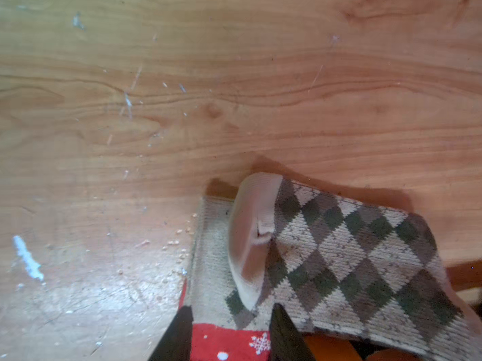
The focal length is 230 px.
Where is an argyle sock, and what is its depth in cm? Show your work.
Position in the image: (339, 258)
Edge pixels: (368, 338), (404, 212)
Span in pixels = √((404 - 368)² + (338 - 212)²) = 131 px
Real span ≈ 7.5 cm
Depth = focal length · real span / span in pixels = 230 · 7.5 / 131 = 13.2 cm
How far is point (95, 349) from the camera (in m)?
0.148
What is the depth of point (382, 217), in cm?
14.6
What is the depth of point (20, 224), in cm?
12.9
